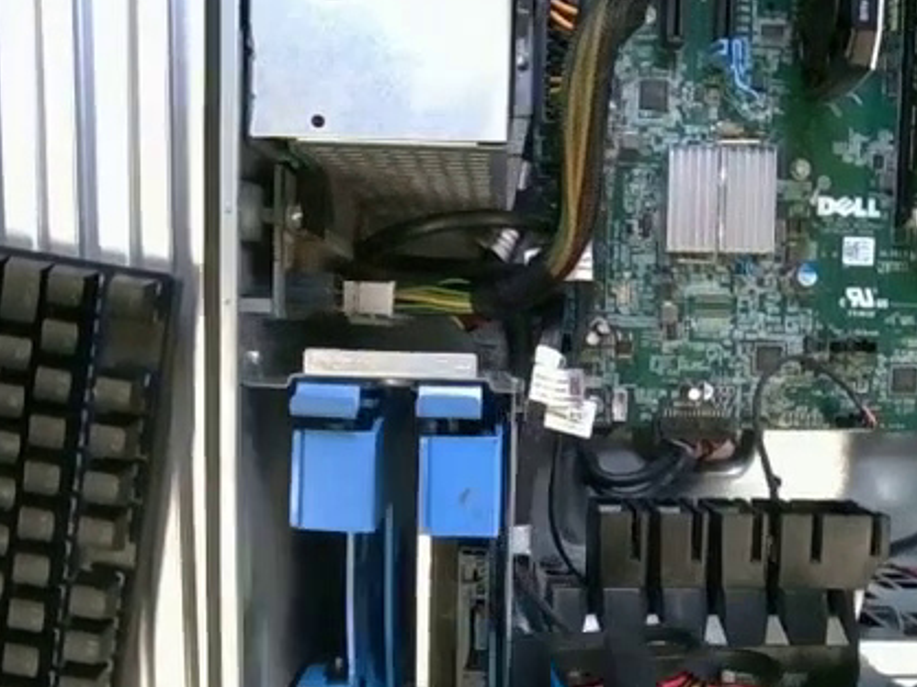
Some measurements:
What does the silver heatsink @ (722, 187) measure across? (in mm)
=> 43
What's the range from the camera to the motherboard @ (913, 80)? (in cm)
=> 34.8
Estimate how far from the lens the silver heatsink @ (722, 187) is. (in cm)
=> 34.8
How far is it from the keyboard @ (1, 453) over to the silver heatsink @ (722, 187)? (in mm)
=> 312
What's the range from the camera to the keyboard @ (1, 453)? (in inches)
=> 13.7
